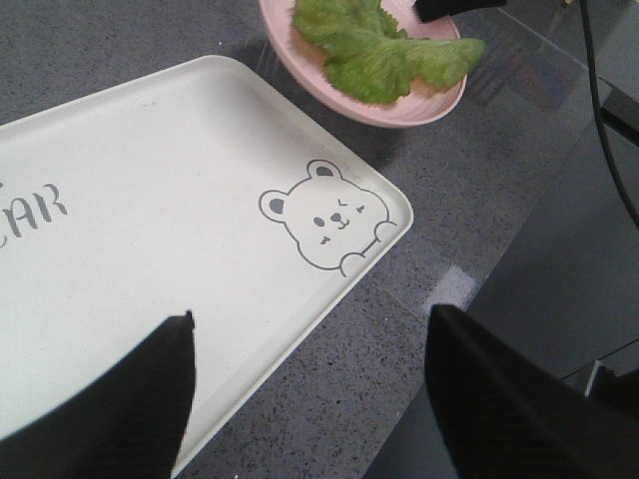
depth reading for the tray at (151, 250) - 35.1 cm.
farther from camera (the point at (353, 187) vs the point at (366, 374)) - The point at (353, 187).
depth at the point at (450, 157) - 54.7 cm.
the point at (345, 409) distance from lens - 33.0 cm.
nearer item, the point at (160, 199) vs the point at (244, 413) - The point at (244, 413).
